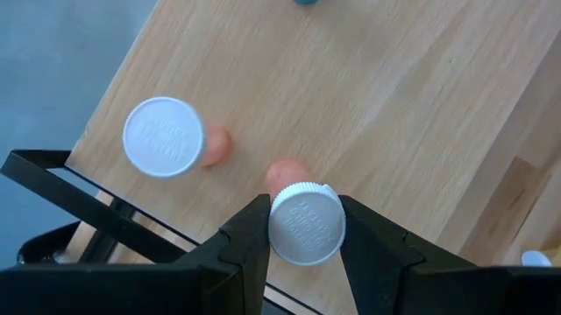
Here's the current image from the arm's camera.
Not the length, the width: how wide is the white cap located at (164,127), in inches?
1.0 inches
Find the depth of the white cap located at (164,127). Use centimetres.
9.1 centimetres
